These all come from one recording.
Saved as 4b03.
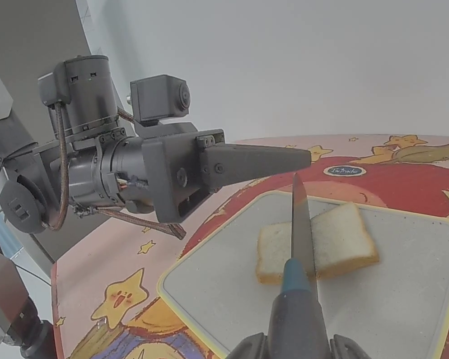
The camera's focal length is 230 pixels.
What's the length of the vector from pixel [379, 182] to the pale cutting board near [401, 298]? 163 mm
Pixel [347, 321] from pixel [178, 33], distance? 777 mm
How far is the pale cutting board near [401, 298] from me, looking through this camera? 104 mm
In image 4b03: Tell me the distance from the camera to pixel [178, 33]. 658 mm
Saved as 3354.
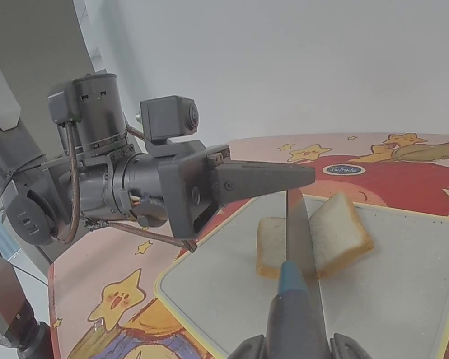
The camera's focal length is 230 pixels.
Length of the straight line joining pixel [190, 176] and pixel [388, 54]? 367 mm
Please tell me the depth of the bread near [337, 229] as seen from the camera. 154 mm
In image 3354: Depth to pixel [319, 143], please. 406 mm
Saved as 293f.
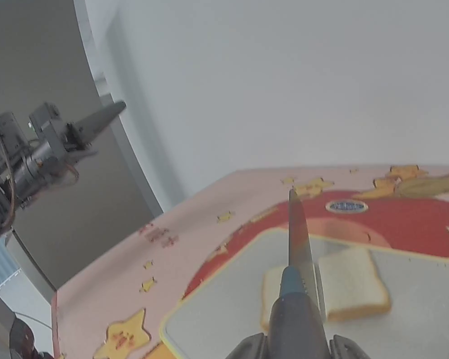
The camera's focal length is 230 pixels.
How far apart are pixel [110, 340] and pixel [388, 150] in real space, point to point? 488 mm
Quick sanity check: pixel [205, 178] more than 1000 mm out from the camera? no
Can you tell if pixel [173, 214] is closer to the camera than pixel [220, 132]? yes
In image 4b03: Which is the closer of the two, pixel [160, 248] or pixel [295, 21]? pixel [160, 248]
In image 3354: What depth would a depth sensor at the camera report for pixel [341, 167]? 292 mm
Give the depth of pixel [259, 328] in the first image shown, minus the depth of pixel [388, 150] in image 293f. -201 mm
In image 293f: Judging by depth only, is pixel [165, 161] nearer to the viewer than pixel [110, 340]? no
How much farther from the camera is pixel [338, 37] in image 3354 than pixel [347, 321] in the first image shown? 235 mm
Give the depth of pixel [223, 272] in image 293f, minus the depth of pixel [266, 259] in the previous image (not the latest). 90 mm
